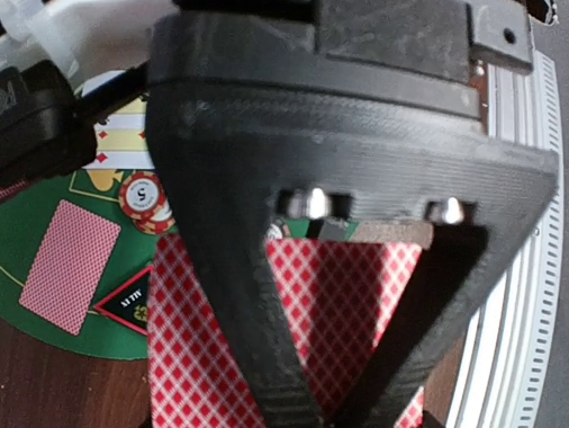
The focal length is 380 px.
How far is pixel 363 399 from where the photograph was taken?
67mm

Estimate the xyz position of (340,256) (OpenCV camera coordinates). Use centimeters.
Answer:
(1.2, 0.9, 8.2)

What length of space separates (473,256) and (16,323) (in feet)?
1.124

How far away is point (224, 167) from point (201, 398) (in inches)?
2.04

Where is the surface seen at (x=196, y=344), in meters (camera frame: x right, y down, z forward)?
(-0.018, 0.027, 0.073)

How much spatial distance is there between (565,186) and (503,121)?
4.71 inches

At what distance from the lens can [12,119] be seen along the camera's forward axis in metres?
0.072

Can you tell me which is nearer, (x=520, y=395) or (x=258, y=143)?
(x=258, y=143)

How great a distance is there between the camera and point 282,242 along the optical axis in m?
0.081

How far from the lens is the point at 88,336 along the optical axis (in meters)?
0.270

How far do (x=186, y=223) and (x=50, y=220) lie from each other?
11.95 inches

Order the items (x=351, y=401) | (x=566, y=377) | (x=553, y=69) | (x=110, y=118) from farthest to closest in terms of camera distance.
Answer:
(x=553, y=69), (x=566, y=377), (x=110, y=118), (x=351, y=401)

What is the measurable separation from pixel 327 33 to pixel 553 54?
0.599 m

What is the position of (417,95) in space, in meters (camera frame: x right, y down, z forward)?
(0.019, -0.017, 0.050)

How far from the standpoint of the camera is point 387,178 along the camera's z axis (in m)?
0.050

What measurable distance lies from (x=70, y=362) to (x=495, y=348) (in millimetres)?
400

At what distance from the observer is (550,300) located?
34.8 centimetres

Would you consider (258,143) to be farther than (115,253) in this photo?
No

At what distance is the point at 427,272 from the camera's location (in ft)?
0.224

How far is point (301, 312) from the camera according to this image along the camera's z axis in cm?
7.9

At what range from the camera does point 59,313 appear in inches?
10.60

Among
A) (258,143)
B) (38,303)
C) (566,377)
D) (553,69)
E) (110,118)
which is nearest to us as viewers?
(258,143)

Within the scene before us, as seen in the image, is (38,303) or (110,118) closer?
(38,303)
